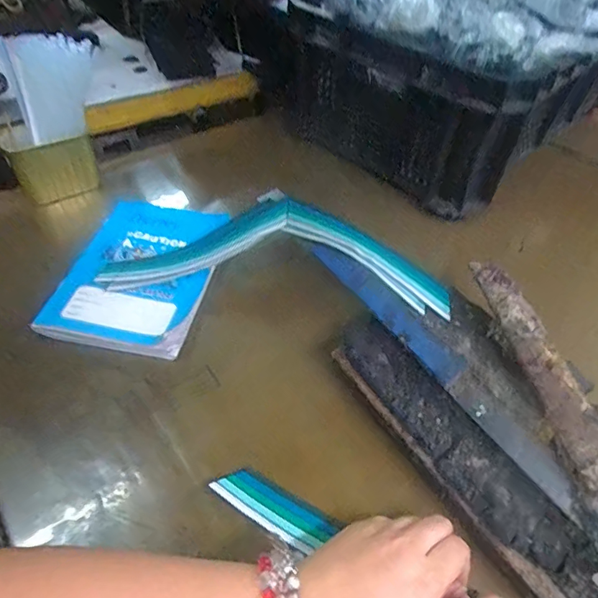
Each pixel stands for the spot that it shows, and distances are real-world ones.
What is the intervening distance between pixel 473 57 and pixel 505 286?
25.9 cm

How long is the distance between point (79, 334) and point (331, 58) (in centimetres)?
50.2

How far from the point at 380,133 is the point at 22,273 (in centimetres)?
58.5

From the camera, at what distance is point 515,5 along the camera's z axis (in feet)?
1.94

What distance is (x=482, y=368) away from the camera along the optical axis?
0.41m

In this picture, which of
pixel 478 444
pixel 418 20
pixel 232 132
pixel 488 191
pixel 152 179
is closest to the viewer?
pixel 478 444

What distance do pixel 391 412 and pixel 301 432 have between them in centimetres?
8.3

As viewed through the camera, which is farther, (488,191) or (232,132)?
(232,132)

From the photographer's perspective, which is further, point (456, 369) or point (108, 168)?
point (108, 168)

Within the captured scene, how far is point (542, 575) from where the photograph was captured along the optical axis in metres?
0.30

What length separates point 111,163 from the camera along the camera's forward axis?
2.159ft

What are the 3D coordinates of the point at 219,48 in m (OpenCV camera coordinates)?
(-0.144, -0.453, 0.819)

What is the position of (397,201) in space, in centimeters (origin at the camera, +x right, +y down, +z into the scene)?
(14.6, -14.4, 67.3)

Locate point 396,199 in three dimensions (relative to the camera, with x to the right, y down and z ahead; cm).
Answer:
(14.5, -14.7, 67.4)

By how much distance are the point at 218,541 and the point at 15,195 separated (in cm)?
50.1

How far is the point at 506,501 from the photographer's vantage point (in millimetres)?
329

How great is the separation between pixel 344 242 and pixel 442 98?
248 mm

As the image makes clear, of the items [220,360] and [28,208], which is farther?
[28,208]

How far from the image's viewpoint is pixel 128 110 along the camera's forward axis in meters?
0.71

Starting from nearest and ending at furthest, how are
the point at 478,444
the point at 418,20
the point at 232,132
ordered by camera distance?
the point at 478,444, the point at 418,20, the point at 232,132

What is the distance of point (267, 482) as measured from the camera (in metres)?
0.37

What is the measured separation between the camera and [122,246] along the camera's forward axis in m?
0.53

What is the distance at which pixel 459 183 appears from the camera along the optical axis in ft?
1.92
